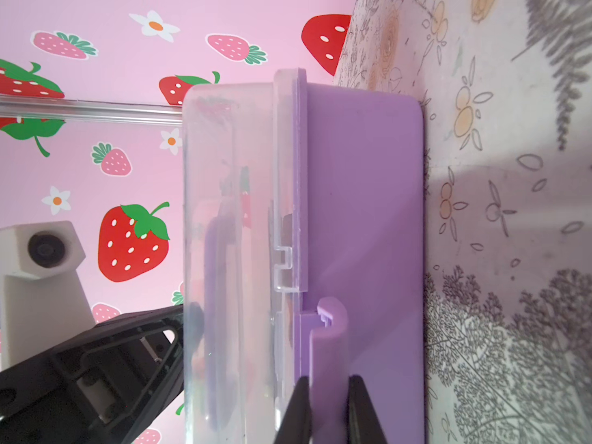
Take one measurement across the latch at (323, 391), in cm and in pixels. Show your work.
Real size ≈ 1.1 cm
Edges: (309, 392), (348, 391)
Apparent size = √((348 − 309)² + (392 − 391)²) = 39 px
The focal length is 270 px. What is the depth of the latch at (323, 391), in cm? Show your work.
Depth = focal length × real size / apparent size = 270 × 1.1 / 39 = 7.6 cm
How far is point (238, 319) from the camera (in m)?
0.14
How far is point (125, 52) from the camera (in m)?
0.48
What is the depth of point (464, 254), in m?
0.12
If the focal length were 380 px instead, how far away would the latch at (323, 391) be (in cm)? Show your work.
Depth = focal length × real size / apparent size = 380 × 1.1 / 39 = 10.7 cm
